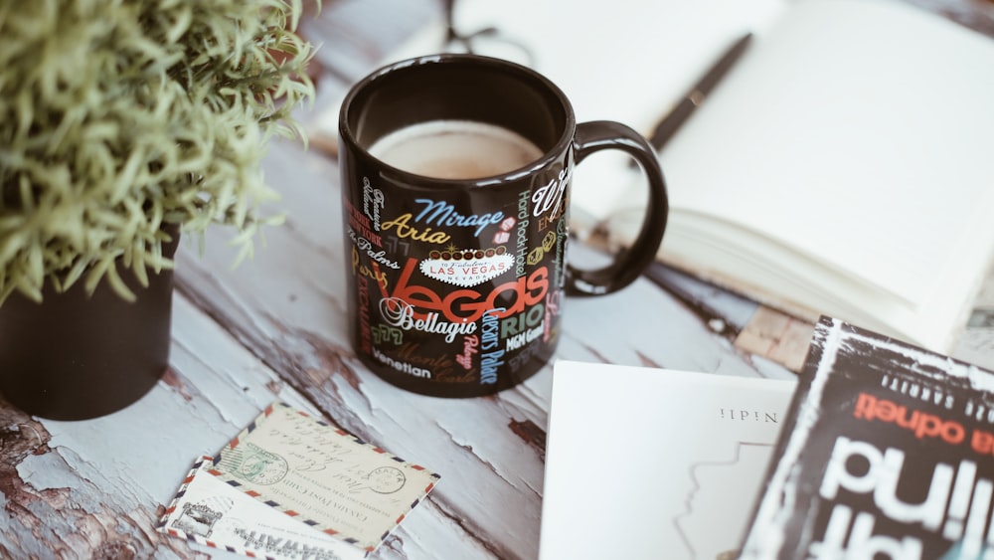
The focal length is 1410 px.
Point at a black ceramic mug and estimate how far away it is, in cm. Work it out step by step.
Location: (470, 219)
Edge pixels: (455, 395), (482, 58)
Span in the image = √((482 - 455)² + (395 - 58)²) = 338 px
Real span ≈ 11.7 cm
Distance = focal length · real span / span in the image = 1410 · 11.7 / 338 = 48.8 cm
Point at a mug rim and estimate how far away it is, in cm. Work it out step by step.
Location: (473, 61)
Edge pixels: (342, 106), (575, 126)
Span in the image = √((575 - 342)² + (126 - 106)²) = 234 px
Real span ≈ 7.9 cm
Distance = focal length · real span / span in the image = 1410 · 7.9 / 234 = 47.6 cm
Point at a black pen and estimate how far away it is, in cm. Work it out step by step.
Location: (697, 93)
Edge pixels: (652, 146), (750, 33)
Span in the image = √((750 - 652)² + (146 - 33)²) = 150 px
Real span ≈ 6.6 cm
Distance = focal length · real span / span in the image = 1410 · 6.6 / 150 = 62.0 cm
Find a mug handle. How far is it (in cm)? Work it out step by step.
Location: (649, 224)
Edge pixels: (617, 289), (625, 126)
Span in the image = √((625 - 617)² + (289 - 126)²) = 163 px
Real span ≈ 6.0 cm
Distance = focal length · real span / span in the image = 1410 · 6.0 / 163 = 51.9 cm
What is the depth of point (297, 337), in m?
0.54
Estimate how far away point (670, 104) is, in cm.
62.5
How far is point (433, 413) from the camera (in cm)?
50.9
